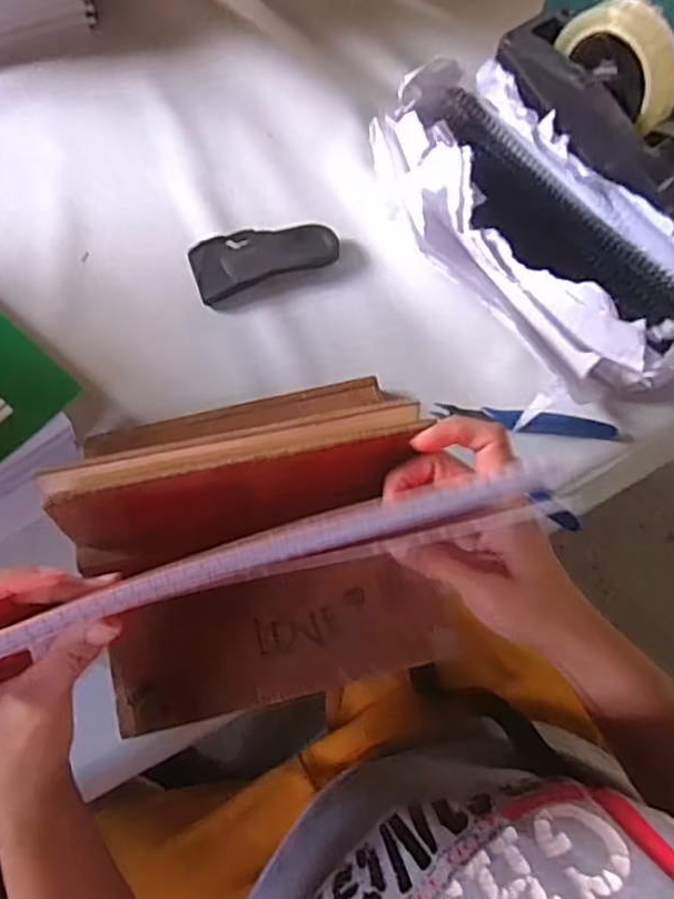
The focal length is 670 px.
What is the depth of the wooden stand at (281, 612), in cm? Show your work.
Endpoints: (48, 514), (432, 420)
Physical size ≈ 23.2 cm
Apparent size = sqrt((432 - 48)^2 + (514 - 420)^2) = 395 px
Distance from the camera = focal length * physical size / apparent size = 670 * 23.2 / 395 = 39.4 cm
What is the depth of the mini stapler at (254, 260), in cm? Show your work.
Endpoints: (195, 280), (332, 229)
Physical size ≈ 12.0 cm
Apparent size = sqrt((332 - 195)^2 + (280 - 229)^2) = 146 px
Distance from the camera = focal length * physical size / apparent size = 670 * 12.0 / 146 = 55.1 cm
